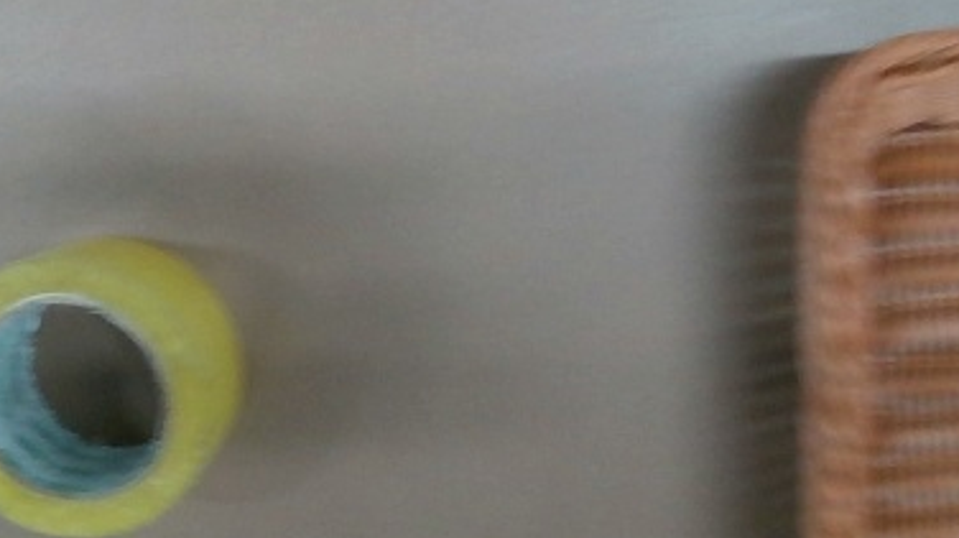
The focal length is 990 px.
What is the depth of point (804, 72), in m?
0.370
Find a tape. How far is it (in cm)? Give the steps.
Position in the image: (67, 485)
Endpoints: (42, 253), (133, 527)
Apparent size = √((133 - 42)² + (527 - 253)²) = 289 px
Real size ≈ 10.2 cm
Distance = focal length · real size / apparent size = 990 · 10.2 / 289 = 34.9 cm
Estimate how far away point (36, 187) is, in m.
0.392
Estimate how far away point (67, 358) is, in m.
0.399
